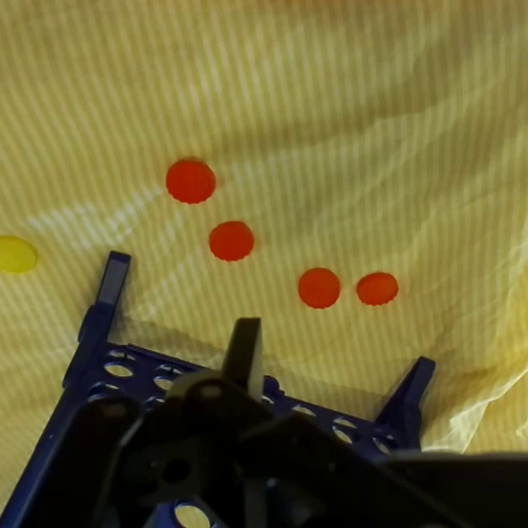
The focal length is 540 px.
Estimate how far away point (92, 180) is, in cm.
35.9
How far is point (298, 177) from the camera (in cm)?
36.7
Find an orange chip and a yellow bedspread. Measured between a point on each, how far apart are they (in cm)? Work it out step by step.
Orange chip: pixel (375, 287), depth ≈ 41.4 cm
Yellow bedspread: pixel (421, 133), depth ≈ 35.0 cm
Offset in the image plane ≈ 10.5 cm
Depth offset = 41.4 − 35.0 = 6.4 cm
Straight-line distance = √(offset in the image plane² + depth offset²) = √(10.5² + 6.4²) = 12.3 cm
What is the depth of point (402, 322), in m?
0.43
